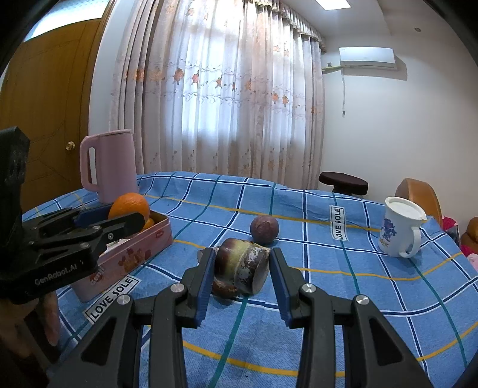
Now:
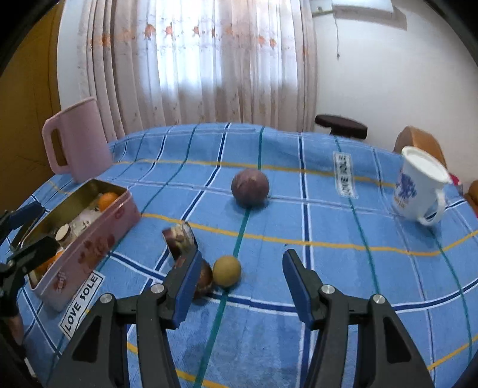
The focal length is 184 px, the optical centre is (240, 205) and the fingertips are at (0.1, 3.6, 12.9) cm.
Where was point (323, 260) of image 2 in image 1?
[319, 280]
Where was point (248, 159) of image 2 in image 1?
[262, 209]
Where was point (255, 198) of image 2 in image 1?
[268, 236]
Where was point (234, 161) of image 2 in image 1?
[250, 209]
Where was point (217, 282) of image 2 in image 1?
[241, 288]
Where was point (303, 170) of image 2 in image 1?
[305, 220]
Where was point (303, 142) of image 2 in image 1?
[307, 197]
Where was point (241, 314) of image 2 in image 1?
[258, 311]
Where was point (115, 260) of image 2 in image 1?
[151, 269]
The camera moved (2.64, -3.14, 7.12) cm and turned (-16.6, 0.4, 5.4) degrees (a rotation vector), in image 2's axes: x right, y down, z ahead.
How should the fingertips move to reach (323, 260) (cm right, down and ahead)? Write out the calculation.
Match in image 1: (319, 280)
Lens distortion: too large to triangulate
Depth ≈ 17.0 cm
Right of the camera ≈ 8.6 cm
Down from the camera ≈ 5.6 cm
From the fingertips = (right, down, depth) − fingertips = (8.6, 5.6, 17.0) − (0.1, 3.6, 12.9) = (8.5, 2.0, 4.1) cm
Is that point where the fingertips would close? no
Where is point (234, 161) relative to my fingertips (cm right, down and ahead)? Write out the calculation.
Match in image 1: (250, 209)
Lens distortion: small
With the camera's turn undone = (250, 209) rotated by (16.6, -0.4, -5.4) degrees = (247, 154)
Parallax in x = 247 − 234 = 13 px
Pixels from centre = 247 − 240 = 7 px
Depth = (focal length × move right − pixels from centre × move ahead) ÷ parallax = (184 × 2.64 − 7 × 7.12) ÷ 13 = (485.76 − 49.84) ÷ 13 = 435.92 ÷ 13 = 33.5 cm
Right of the camera ≈ -1.3 cm
Down from the camera ≈ -8.2 cm
From the fingertips = (right, down, depth) − fingertips = (-1.3, -8.2, 33.5) − (0.1, 3.6, 12.9) = (-1.4, -11.8, 20.6) cm
Is that point where the fingertips would close? no
